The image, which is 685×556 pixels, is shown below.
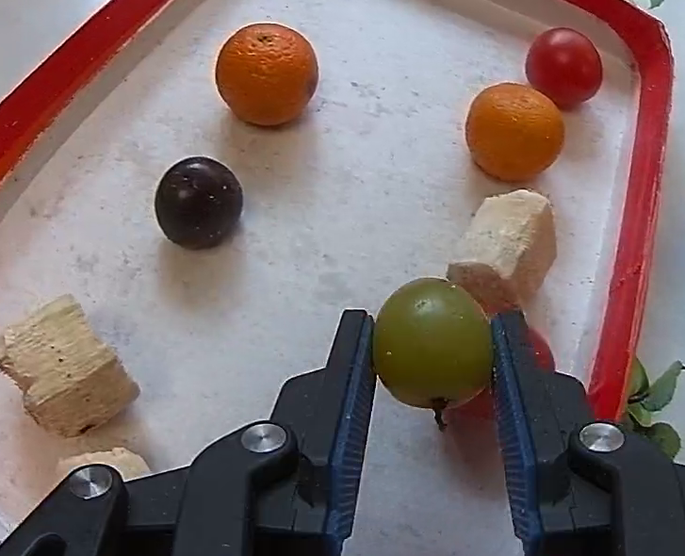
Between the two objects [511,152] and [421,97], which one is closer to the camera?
[511,152]

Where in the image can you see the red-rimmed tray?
(653, 144)

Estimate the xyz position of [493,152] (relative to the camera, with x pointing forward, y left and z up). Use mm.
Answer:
(187, -51, 42)

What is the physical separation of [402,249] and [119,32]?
0.134 metres

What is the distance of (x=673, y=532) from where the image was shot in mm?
59

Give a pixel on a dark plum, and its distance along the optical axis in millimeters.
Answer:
(198, 203), 164 millimeters

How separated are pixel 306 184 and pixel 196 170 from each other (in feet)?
0.142

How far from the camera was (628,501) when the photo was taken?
66 mm

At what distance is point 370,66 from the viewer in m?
0.221

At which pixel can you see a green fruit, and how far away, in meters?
(432, 342), 0.113 meters

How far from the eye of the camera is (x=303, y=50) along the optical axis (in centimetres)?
18.6

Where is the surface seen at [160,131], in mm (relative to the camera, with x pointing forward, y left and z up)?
(199, 67, 50)

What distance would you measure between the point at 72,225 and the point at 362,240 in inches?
3.85

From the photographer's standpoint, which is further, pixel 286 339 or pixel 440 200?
pixel 440 200

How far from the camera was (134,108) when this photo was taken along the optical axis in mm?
202

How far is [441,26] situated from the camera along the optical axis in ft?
0.776

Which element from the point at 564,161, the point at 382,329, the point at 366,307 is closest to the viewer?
the point at 382,329

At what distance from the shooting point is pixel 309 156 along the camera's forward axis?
20.0 cm

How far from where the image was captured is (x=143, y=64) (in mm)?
212

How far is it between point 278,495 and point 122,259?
118 millimetres
